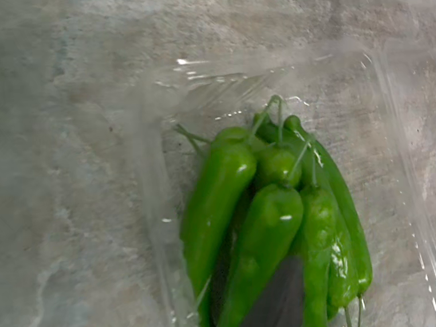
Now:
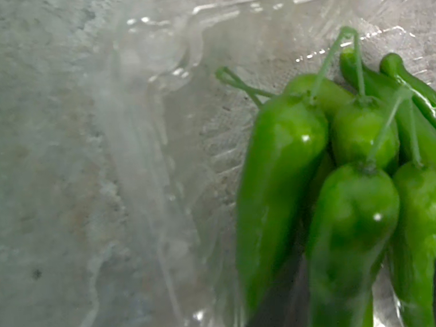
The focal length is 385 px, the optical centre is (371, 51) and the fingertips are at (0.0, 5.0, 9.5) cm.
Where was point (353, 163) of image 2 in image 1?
[276, 183]
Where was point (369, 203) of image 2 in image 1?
[287, 207]
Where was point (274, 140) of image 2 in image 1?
[221, 168]
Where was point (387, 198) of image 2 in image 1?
[297, 206]
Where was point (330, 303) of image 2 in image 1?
[252, 280]
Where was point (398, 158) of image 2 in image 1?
[299, 184]
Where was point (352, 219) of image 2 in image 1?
[277, 216]
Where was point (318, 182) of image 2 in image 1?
[246, 200]
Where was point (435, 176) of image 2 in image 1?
[325, 193]
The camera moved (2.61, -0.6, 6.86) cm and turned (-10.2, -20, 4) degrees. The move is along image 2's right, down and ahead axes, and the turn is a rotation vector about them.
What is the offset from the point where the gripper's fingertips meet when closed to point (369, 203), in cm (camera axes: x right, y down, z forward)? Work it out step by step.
In image 1: (287, 207)
Lens distortion: small, but non-square pixels can throw off triangulation
Estimated depth ≈ 10.2 cm
Right of the camera ≈ -0.1 cm
Down from the camera ≈ 3.8 cm
From the fingertips = (right, down, depth) - fingertips = (-0.1, 3.8, 10.2) - (0.0, 5.0, 9.5) = (-0.1, -1.2, 0.7) cm
Would the fingertips close on that exact spot? maybe
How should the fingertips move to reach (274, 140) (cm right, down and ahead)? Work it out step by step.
In image 1: (221, 168)
Lens distortion: small
With the camera's turn undone = (221, 168) rotated by (10.2, 20, -4) degrees = (370, 95)
Parallax in x = 370 - 274 = 96 px
Pixels from centre = 370 - 371 = -1 px
Depth = (focal length * move right - pixels from centre * move ahead) / parallax = (385 * 2.61 - (-1) * 6.86) / 96 = (1004.85 - (-6.86)) / 96 = 1011.71 / 96 = 10.5 cm
Right of the camera = (x - centre x) * depth / focal length = (274 - 371) * 10.5 / 385 = -2.6 cm
Down from the camera = (y - centre y) * depth / focal length = (140 - 51) * 10.5 / 385 = 2.4 cm
From the fingertips = (right, down, depth) - fingertips = (-2.6, 2.4, 10.5) - (0.0, 5.0, 9.5) = (-2.6, -2.6, 1.0) cm
Would the fingertips close on that exact spot? no
